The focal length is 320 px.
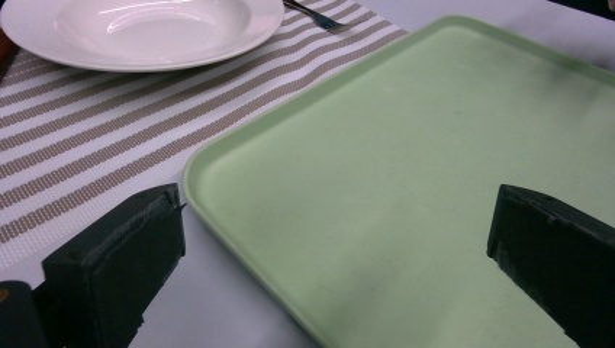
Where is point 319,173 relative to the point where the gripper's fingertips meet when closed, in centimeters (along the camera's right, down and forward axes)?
(-0.2, -0.8, 9.2)

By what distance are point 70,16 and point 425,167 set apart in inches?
12.27

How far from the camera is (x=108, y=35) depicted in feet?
0.900

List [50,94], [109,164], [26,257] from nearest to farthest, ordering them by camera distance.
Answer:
1. [26,257]
2. [109,164]
3. [50,94]

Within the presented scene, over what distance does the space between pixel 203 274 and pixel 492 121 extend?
24.8 centimetres

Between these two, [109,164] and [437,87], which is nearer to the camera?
[109,164]

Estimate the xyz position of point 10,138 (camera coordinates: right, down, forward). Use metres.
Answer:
(-0.189, -0.023, 0.199)

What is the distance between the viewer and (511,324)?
15.6 centimetres

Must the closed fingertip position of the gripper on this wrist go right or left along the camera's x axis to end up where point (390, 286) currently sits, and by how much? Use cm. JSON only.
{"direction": "right", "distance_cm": 3.3}

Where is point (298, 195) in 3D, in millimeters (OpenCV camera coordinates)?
(-6, 13, 193)

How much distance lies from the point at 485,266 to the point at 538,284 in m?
0.115

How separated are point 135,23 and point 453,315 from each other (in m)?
0.344

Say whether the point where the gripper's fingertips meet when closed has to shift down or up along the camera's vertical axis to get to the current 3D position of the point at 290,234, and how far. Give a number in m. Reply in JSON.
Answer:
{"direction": "down", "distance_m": 0.026}

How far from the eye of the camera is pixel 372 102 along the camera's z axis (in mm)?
258

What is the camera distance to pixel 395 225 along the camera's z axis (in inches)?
7.32

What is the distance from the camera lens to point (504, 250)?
82mm

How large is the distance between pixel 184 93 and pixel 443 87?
0.222 meters

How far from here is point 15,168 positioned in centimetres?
18.6

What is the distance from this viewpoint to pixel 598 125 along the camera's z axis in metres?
0.270

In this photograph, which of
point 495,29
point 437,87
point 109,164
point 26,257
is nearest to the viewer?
point 26,257

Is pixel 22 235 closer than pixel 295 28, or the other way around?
pixel 22 235

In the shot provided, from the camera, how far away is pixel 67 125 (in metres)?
0.211

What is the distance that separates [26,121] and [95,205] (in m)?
0.093

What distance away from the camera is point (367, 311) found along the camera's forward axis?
0.153 meters

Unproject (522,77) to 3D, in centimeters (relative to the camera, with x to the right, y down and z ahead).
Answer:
(21.3, -9.6, 30.9)

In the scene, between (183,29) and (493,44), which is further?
(493,44)

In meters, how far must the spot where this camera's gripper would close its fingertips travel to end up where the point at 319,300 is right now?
0.068
